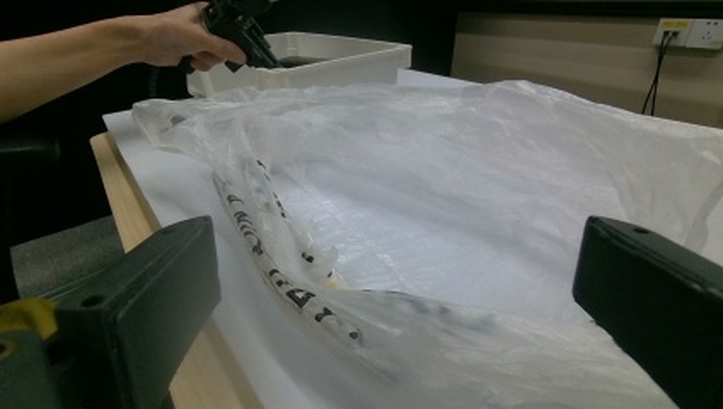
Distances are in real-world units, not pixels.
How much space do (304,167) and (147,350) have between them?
294mm

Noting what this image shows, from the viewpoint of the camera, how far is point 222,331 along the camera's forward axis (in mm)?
195

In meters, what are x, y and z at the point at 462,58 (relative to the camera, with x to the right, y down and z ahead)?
(0.483, -0.688, 1.749)

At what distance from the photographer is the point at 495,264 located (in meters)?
0.227

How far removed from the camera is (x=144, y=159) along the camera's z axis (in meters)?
0.391

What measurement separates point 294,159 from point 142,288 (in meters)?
0.300

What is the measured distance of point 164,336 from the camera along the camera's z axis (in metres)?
0.067

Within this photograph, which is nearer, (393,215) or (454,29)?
(393,215)

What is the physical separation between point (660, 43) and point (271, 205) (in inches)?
58.29

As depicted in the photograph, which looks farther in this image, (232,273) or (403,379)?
(232,273)

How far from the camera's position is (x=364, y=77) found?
16.95 inches

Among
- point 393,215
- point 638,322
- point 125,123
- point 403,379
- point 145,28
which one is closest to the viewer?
point 638,322

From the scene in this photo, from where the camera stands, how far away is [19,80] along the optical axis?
383mm

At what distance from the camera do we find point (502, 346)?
134mm

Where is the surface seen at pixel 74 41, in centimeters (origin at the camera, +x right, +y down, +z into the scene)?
(-31.3, -17.7, 40.1)

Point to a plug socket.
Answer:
[691,31]

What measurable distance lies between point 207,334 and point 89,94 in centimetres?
123.4

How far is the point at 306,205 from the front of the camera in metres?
0.294
